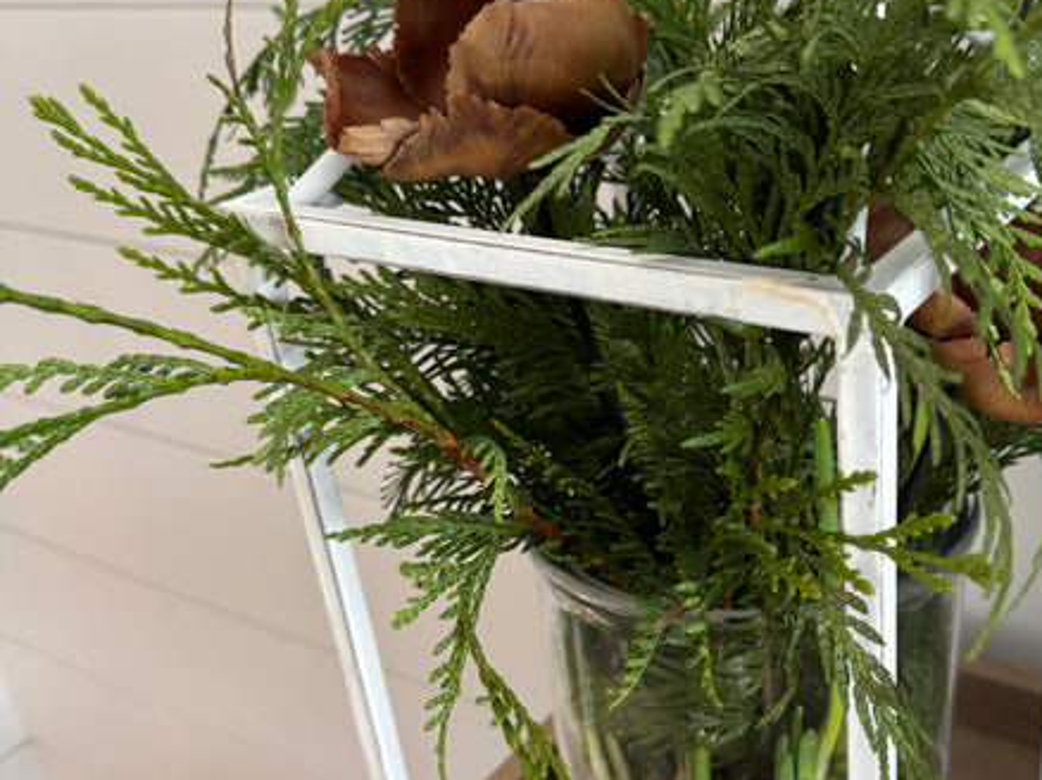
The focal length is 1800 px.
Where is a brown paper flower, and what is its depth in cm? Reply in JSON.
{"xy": [486, 67], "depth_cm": 48.9}
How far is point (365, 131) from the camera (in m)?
0.514
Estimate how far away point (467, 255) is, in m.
0.537
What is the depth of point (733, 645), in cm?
59.6
